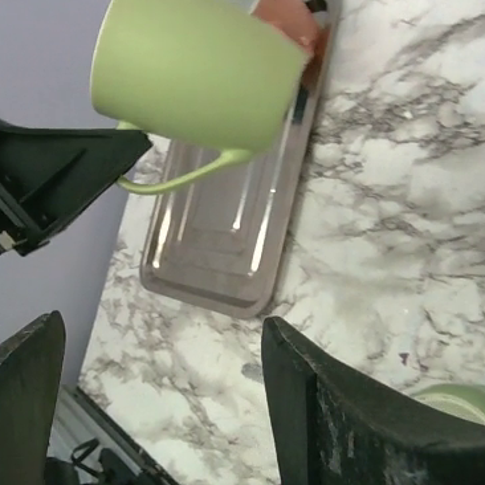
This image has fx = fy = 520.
**Question:** Give me the range from the camera to the metal tray at 216,257. Spell it out.
**Answer:** Twenty-three inches.

**Question:** Does reaching the metal tray at 216,257 mean moving the hand left or right?
**Answer:** Right.

